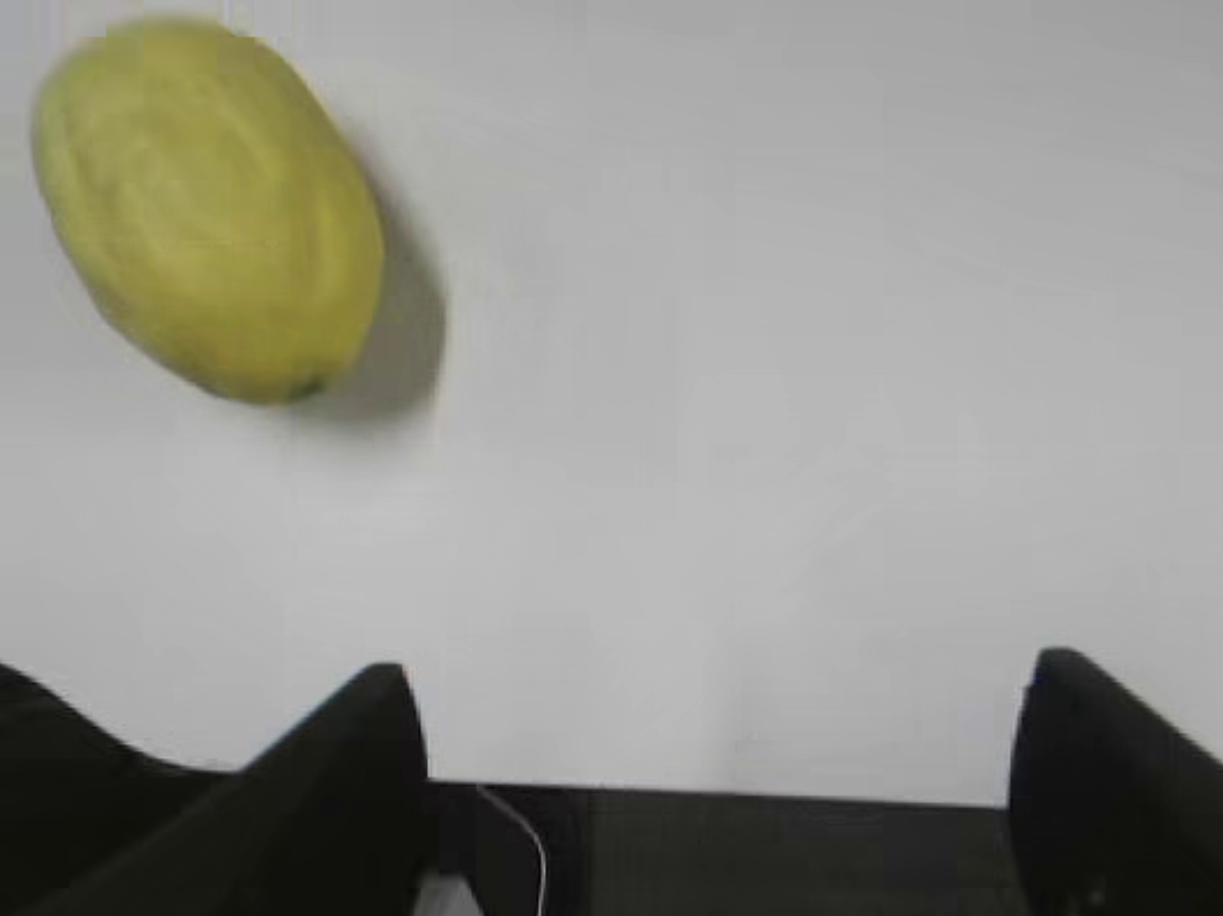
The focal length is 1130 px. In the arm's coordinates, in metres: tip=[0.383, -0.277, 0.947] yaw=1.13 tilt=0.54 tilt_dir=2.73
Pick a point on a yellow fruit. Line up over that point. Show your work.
Yellow fruit: pixel (204, 186)
Where the gripper would land: (730, 688)
Error right in the picture ~ -0.105 m
Error up in the picture ~ 0.103 m
Picture right, in the arm's axes = (cos(yaw), sin(yaw)) = (cos(1.13), sin(1.13)) = (0.427, 0.904)
Picture up, in the arm's axes = (-sin(yaw), cos(yaw)) = (-0.904, 0.427)
Move = error right * picture right + error up * picture up = -0.105 * (0.427, 0.904) + 0.103 * (-0.904, 0.427) = (-0.138, -0.051) m
New position = tip + move = (0.383, -0.277) + (-0.138, -0.051) = (0.245, -0.328) m
Length of the move = sqrt((-0.138)**2 + (-0.051)**2) = 0.147 m
Lined up already (within 0.02 m)? 0.147 >= 0.02, so no
